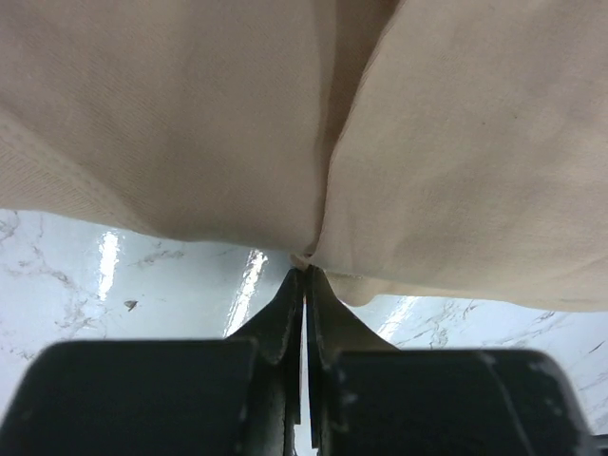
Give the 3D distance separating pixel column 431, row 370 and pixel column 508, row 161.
0.101 meters

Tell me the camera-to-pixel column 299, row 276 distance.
I'd say 0.137 meters.

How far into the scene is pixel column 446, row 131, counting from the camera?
About 0.105 meters.

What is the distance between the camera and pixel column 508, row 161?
0.114 meters, roughly.

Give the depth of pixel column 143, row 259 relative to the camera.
It's 0.130 meters away.

